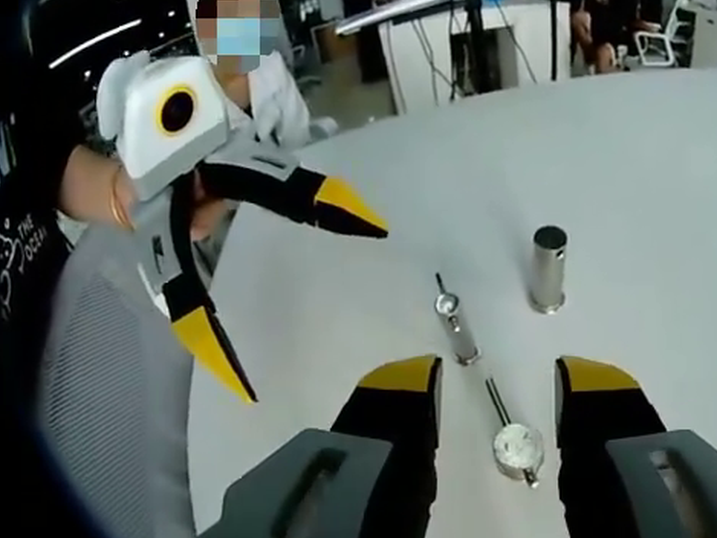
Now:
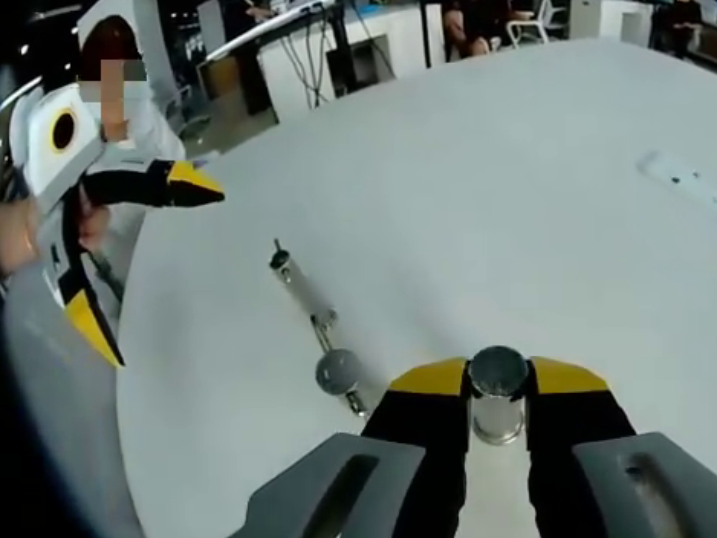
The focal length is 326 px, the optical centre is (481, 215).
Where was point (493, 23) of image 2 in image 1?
[620, 30]
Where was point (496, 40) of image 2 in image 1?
[622, 48]
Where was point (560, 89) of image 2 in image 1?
[704, 129]
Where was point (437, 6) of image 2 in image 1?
[567, 5]
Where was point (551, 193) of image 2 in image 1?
[697, 254]
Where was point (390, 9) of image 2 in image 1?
[517, 1]
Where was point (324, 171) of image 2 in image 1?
[467, 179]
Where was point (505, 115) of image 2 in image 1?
[654, 151]
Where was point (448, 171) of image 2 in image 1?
[601, 208]
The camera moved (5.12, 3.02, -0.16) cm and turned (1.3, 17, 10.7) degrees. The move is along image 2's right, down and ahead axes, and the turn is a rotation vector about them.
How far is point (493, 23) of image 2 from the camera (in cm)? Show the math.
In image 1: (620, 30)
Lens distortion: too large to triangulate
Depth ≈ 192.7 cm
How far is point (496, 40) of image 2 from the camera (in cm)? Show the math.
In image 1: (622, 48)
Lens distortion: too large to triangulate
Depth ≈ 202.1 cm
